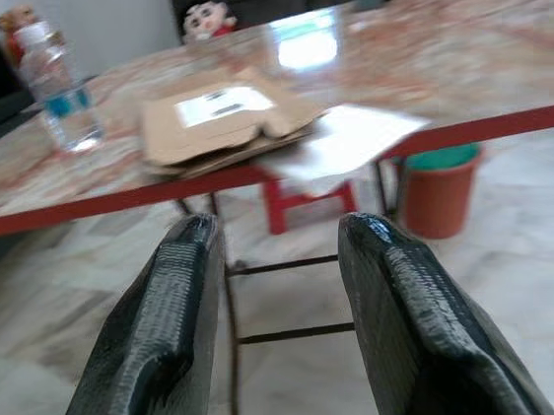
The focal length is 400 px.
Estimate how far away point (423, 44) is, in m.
0.514
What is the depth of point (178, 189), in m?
0.345
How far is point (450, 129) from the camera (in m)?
0.309
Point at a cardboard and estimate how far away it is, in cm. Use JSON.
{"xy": [233, 117], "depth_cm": 40.0}
